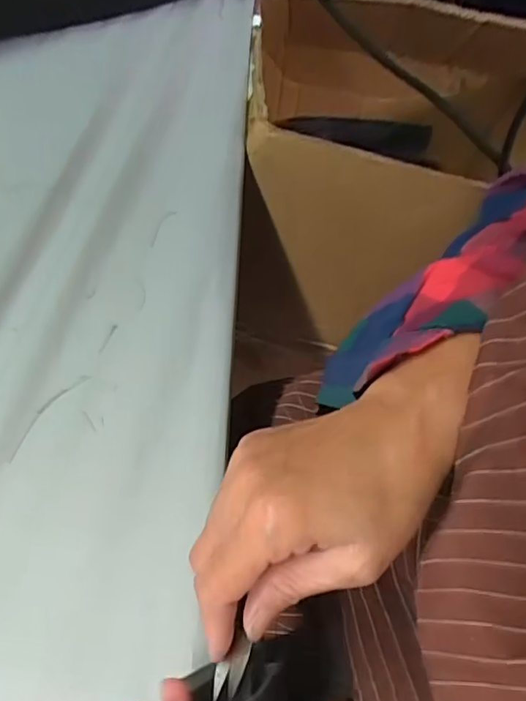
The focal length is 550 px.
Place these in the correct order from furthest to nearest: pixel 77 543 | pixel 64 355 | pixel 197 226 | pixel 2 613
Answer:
pixel 197 226 > pixel 64 355 > pixel 77 543 > pixel 2 613

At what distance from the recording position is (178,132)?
1.484 feet

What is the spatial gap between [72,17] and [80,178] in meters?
0.161

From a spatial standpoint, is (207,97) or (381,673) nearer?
(381,673)

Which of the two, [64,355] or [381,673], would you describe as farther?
[64,355]

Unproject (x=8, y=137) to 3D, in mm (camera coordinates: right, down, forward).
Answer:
(-187, -148, 404)

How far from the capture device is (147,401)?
34.6 centimetres

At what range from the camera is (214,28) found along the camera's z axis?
20.32 inches

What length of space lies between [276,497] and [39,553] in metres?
0.181

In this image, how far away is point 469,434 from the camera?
0.767 ft

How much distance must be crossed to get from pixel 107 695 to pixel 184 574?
0.274 ft

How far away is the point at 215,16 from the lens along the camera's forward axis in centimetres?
51.9

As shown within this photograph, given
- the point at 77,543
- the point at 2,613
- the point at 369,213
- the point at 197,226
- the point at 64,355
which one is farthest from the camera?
the point at 369,213

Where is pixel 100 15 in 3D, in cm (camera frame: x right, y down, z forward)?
(-14.0, -26.5, 49.2)

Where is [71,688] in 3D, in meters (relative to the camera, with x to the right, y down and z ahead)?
(-0.109, 0.193, 0.266)

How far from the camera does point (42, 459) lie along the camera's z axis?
31.3cm

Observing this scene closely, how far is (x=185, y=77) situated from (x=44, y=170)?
5.60 inches

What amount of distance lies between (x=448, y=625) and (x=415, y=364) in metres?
0.115

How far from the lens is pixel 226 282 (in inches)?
15.82

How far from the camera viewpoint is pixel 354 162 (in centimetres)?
44.9

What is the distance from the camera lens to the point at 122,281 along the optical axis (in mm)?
380

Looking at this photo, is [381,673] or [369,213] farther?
[369,213]

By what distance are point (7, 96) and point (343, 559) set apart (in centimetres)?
40.1
